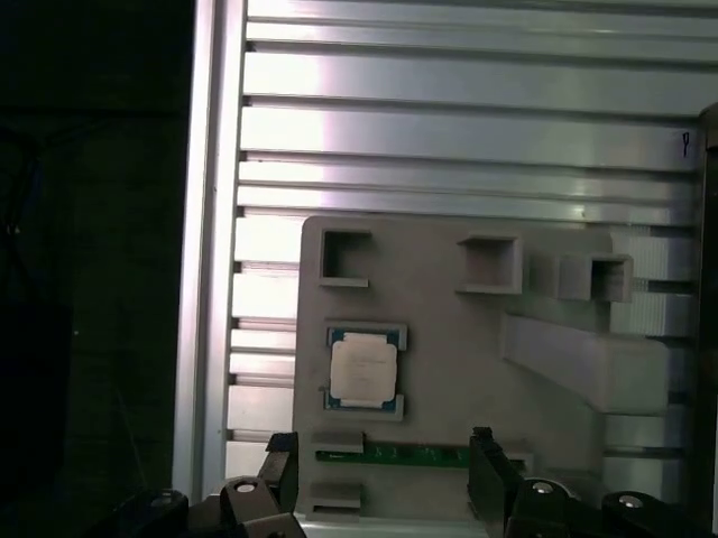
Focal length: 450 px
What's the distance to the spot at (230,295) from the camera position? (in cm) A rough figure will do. 32
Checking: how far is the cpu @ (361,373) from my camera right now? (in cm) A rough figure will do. 29
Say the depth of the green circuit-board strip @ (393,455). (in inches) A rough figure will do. 11
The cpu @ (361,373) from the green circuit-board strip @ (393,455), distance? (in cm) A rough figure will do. 6
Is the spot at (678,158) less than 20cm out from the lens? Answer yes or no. No
